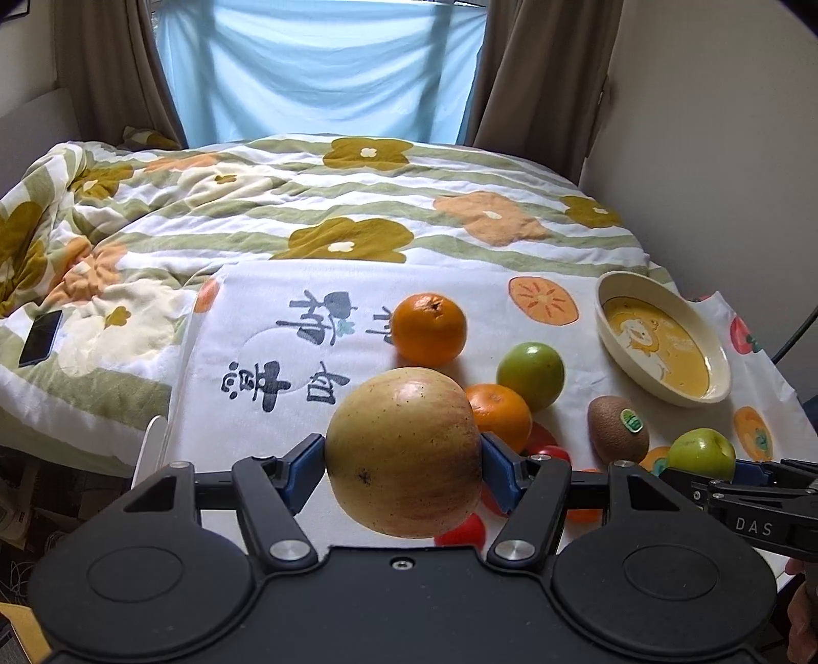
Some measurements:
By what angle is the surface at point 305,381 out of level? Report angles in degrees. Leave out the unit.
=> 0
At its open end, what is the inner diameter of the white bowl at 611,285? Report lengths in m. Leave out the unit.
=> 0.19
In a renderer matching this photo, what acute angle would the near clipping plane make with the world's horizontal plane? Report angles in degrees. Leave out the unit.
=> 46
